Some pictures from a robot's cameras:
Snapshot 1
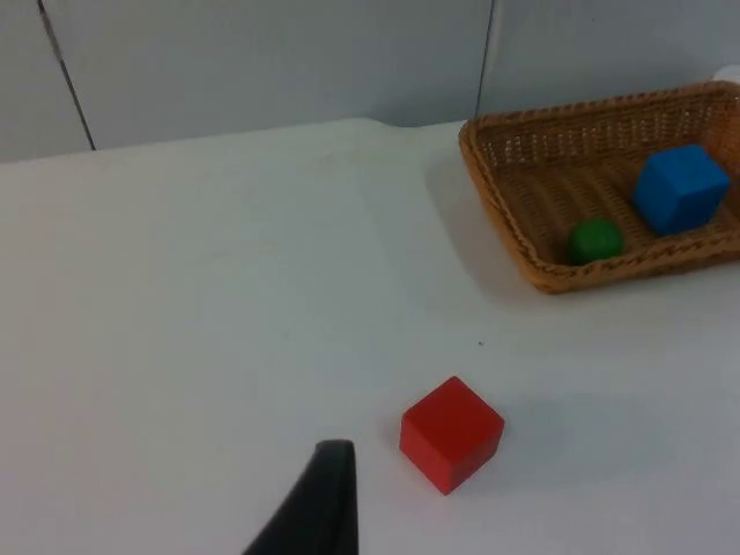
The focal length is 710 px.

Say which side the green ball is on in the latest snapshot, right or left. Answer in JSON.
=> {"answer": "right"}
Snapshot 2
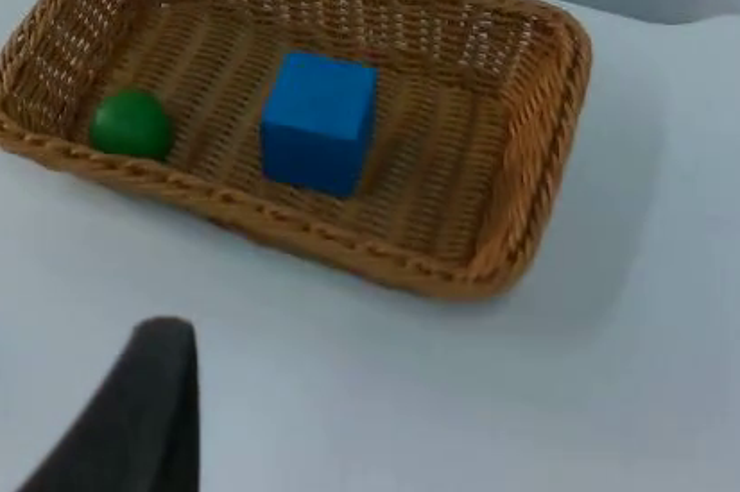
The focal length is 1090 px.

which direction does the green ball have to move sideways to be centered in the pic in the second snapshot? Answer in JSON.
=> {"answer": "right"}
